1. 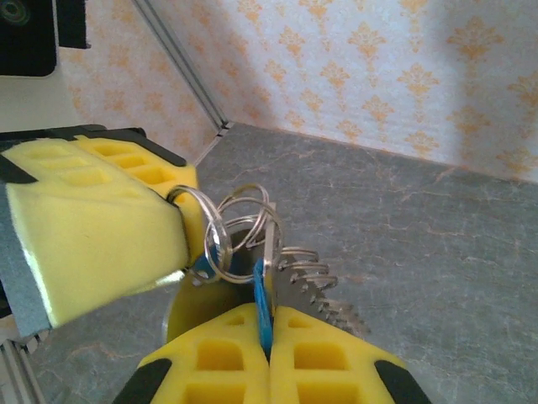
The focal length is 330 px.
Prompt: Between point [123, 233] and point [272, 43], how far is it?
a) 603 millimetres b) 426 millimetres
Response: a

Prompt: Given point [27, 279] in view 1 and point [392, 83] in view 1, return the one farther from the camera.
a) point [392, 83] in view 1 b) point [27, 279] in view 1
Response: a

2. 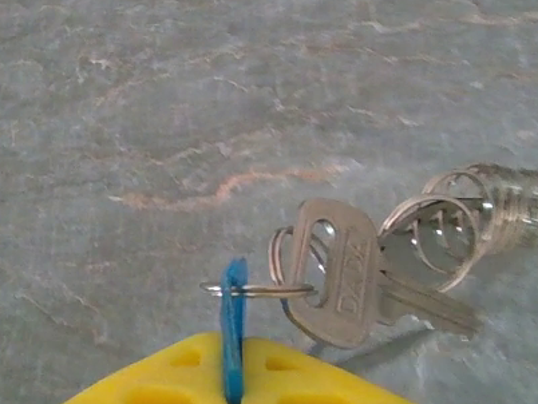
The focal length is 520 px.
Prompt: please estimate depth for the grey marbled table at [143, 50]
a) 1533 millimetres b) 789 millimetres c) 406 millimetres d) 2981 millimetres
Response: c

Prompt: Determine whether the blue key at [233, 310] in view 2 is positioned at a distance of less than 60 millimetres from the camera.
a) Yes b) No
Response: b

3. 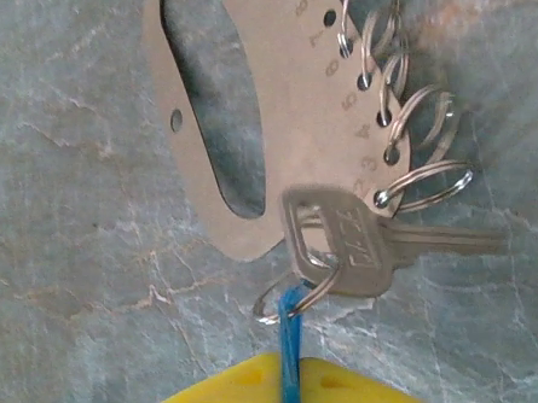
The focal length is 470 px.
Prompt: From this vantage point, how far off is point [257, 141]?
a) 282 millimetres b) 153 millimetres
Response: b

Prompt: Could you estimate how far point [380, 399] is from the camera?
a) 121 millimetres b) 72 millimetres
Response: b

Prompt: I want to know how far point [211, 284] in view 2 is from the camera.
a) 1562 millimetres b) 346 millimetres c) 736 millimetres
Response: b

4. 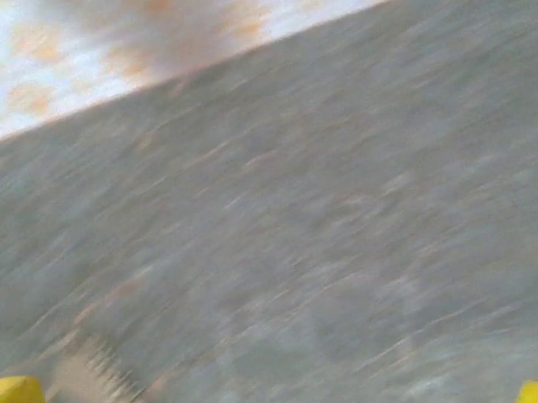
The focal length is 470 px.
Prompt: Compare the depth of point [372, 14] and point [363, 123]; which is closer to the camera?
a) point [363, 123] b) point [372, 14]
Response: a

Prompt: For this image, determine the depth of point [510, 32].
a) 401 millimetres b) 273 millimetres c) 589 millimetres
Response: a

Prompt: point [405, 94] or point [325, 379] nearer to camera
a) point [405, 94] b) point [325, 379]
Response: b

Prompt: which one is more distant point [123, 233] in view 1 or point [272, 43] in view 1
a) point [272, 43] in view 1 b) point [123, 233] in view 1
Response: a

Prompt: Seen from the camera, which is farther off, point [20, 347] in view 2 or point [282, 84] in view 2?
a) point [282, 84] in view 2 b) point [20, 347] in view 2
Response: b

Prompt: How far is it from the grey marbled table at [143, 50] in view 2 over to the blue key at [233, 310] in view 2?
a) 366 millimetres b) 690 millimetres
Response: a

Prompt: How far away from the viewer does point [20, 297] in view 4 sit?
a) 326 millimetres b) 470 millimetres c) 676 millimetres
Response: b

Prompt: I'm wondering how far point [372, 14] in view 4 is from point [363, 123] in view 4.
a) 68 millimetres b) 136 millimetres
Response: b

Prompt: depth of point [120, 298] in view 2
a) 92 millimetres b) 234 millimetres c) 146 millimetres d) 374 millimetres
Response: d

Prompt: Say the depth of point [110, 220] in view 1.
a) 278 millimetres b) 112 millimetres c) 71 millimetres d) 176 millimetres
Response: c

